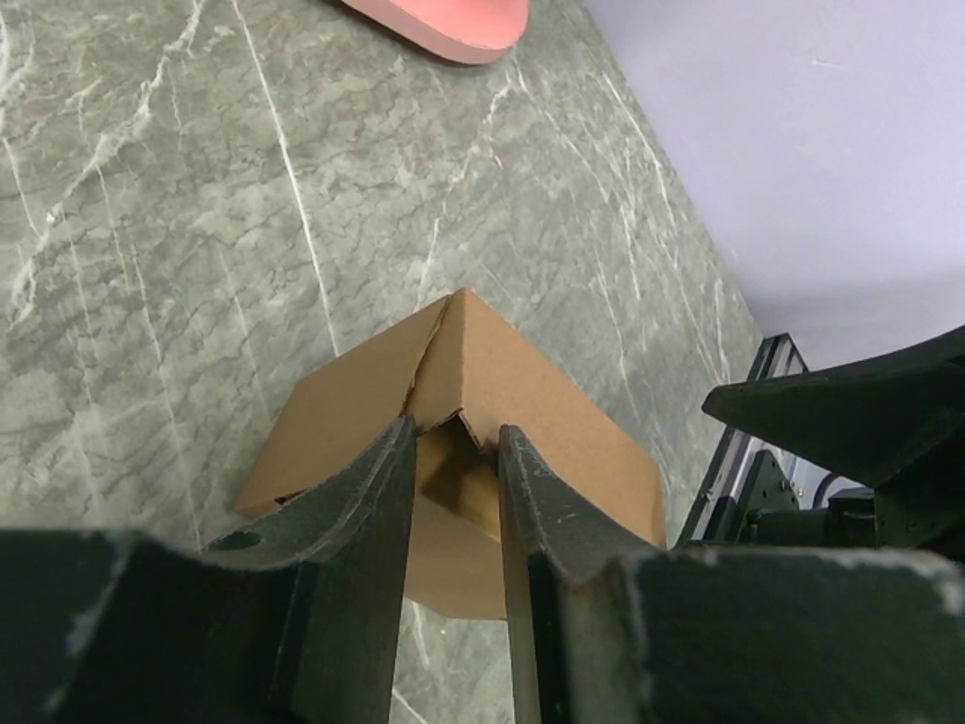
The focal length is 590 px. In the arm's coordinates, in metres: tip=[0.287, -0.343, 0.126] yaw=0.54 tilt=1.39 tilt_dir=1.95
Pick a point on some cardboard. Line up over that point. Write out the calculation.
Cardboard: at (450, 365)
Where the gripper would land: (457, 435)
Error right in the picture ≈ -0.002 m
Error up in the picture ≈ 0.020 m
Picture right, in the arm's axes = (cos(yaw), sin(yaw)) = (cos(0.54), sin(0.54)) = (0.858, 0.514)
Picture up, in the arm's axes = (-sin(yaw), cos(yaw)) = (-0.514, 0.858)
Move = error right × picture right + error up × picture up = -0.002 × (0.858, 0.514) + 0.020 × (-0.514, 0.858) = (-0.012, 0.016) m
New position = tip + move = (0.287, -0.343) + (-0.012, 0.016) = (0.275, -0.327) m
Distance to move = √((-0.012)² + 0.016²) = 0.02000 m
Already lined up (within 0.02 m)? 0.02000 ≥ 0.02, so no
